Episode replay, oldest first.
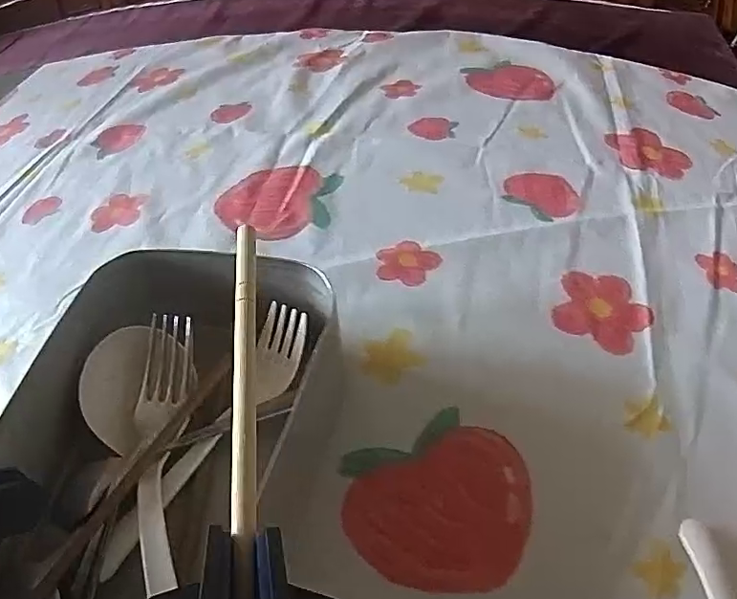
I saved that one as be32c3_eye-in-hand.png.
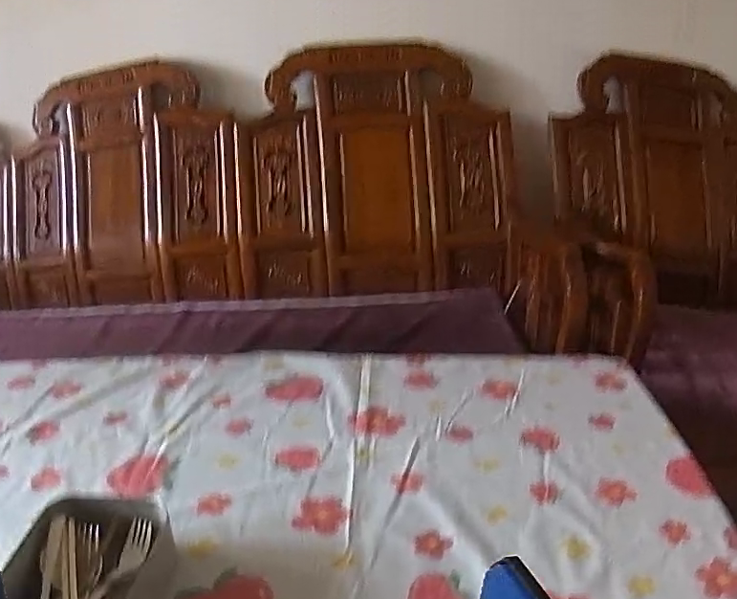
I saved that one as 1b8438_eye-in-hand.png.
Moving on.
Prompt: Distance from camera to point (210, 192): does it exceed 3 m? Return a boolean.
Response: false

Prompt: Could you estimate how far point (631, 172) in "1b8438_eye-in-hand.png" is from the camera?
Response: 1.404 m

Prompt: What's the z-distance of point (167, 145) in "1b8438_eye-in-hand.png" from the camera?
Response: 1.481 m

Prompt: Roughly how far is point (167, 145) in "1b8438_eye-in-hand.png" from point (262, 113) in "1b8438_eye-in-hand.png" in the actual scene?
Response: 0.266 m

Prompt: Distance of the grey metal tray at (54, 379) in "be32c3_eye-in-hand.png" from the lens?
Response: 0.234 m

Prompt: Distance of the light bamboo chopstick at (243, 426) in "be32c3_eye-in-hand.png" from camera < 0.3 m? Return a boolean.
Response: true

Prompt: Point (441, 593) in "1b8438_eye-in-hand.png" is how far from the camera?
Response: 0.430 m

